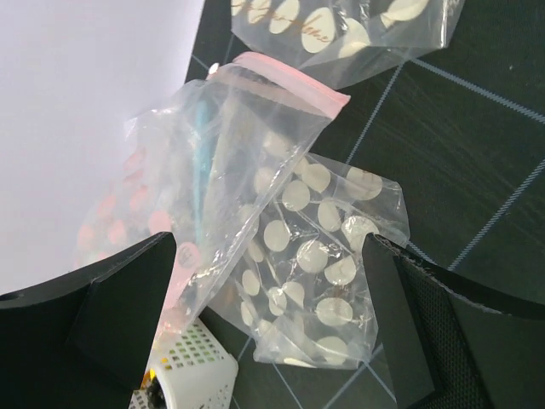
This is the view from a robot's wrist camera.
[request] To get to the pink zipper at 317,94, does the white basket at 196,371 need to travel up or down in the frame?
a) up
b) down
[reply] a) up
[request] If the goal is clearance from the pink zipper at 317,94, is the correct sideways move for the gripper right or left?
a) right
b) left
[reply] b) left
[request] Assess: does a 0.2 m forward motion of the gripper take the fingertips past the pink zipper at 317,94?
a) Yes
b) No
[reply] a) Yes
